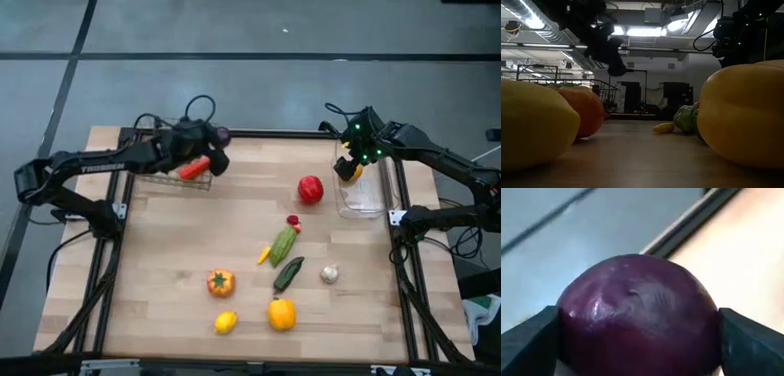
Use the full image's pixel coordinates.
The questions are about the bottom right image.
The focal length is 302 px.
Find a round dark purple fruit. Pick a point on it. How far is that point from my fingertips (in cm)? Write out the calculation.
Where the fingertips would meet: pixel (640, 322), depth ~ 11.0 cm
Round dark purple fruit: pixel (637, 335), depth ~ 8.7 cm
Forward = object depth - fingertip depth = 8.7 - 11.0 = -2.3 cm
Right of the fingertips ~ -0.3 cm
Down from the fingertips ~ 0.0 cm
Total distance = sqrt(forward**2 + right**2 + down**2) = sqrt((-2.3)**2 + (-0.3)**2 + 0.0**2) = 2.3 cm
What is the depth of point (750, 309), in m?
0.323
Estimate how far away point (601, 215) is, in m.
1.851
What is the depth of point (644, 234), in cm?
167.8
